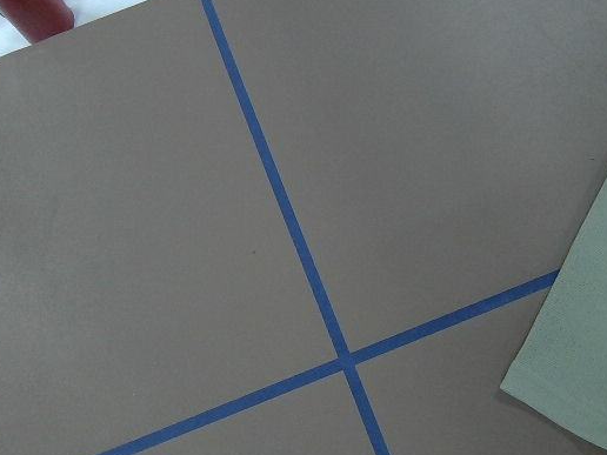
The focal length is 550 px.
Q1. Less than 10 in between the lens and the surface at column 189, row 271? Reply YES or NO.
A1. NO

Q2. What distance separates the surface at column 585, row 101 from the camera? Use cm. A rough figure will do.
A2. Approximately 47 cm.

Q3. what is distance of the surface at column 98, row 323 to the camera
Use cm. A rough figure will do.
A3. It's 46 cm away.

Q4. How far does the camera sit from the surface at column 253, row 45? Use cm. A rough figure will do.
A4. It's 53 cm away.

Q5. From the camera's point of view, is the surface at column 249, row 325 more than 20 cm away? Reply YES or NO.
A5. YES

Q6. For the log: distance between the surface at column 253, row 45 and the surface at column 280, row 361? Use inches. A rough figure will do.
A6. Approximately 12 in.

